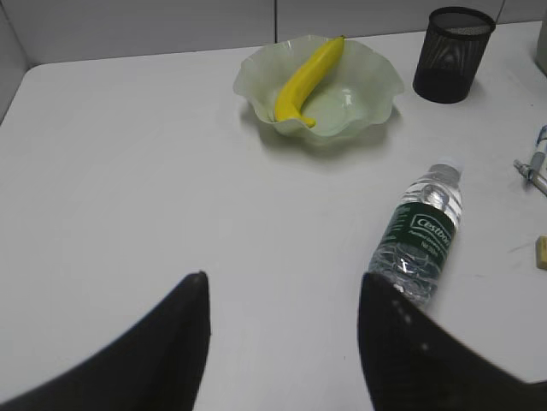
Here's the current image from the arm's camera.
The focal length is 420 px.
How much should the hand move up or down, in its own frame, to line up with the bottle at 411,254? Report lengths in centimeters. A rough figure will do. The gripper's vertical error to the bottle at 411,254, expressed in its own frame, is 11 cm down.
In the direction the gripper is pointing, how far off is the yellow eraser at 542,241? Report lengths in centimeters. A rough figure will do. Around 27 cm to go.
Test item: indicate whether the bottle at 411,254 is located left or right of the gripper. I'd say right.
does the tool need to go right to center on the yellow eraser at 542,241 Yes.
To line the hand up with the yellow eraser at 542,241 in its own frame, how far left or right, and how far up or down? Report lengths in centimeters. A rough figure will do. It's 26 cm to the right and 12 cm down.
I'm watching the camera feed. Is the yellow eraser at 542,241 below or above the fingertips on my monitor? In the photo, the yellow eraser at 542,241 is above the fingertips.
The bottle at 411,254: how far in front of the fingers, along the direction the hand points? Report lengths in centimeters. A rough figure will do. About 21 cm along the axis.
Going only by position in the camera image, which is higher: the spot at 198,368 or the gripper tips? The gripper tips are higher in the camera image.
